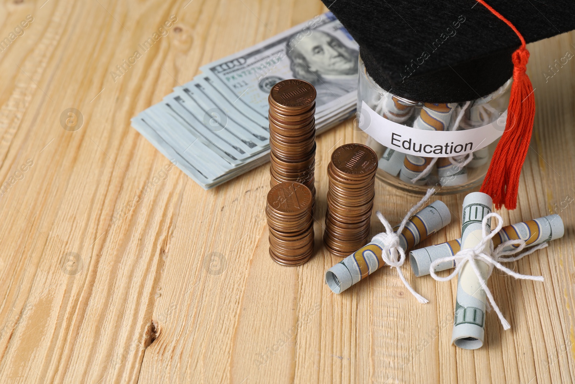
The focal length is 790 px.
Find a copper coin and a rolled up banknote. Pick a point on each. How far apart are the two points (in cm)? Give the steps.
Copper coin: at (293, 94), depth ≈ 31.8 cm
Rolled up banknote: at (468, 277), depth ≈ 31.7 cm
Offset in the image plane ≈ 10.2 cm
Depth offset = 31.8 − 31.7 = 0.1 cm
Distance = √(offset in the image plane² + depth offset²) = √(10.2² + 0.1²) = 10.2 cm
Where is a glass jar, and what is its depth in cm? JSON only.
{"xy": [431, 136], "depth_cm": 33.3}
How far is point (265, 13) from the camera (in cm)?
47.8
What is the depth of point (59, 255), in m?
0.35
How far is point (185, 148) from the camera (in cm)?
39.2
